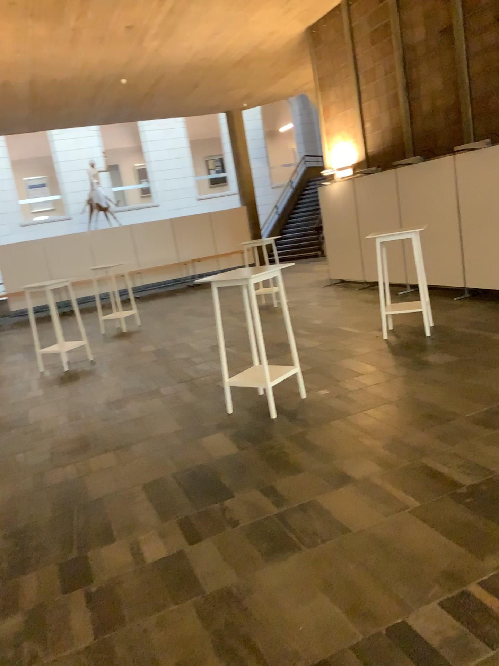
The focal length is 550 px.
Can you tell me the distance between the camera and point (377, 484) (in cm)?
314

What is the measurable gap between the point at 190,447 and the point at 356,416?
1.27 metres

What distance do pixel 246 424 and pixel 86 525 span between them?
5.05 ft

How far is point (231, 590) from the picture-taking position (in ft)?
8.05

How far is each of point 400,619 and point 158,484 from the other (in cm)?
188

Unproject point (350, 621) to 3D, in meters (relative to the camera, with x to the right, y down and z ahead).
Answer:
(0.40, 1.15, 2.15)

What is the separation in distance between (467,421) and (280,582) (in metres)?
1.92

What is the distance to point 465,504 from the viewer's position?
2.78 metres

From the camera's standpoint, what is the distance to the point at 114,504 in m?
3.42

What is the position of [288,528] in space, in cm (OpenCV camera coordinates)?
(21, 104, 286)

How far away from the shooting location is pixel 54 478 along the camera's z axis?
3949 millimetres

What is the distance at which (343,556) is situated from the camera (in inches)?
100

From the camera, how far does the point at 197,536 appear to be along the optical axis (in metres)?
2.92

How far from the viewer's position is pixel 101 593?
8.51ft

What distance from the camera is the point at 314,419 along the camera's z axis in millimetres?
4242

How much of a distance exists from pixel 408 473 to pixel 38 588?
2055mm

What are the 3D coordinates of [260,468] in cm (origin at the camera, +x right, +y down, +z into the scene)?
(8, 92, 359)
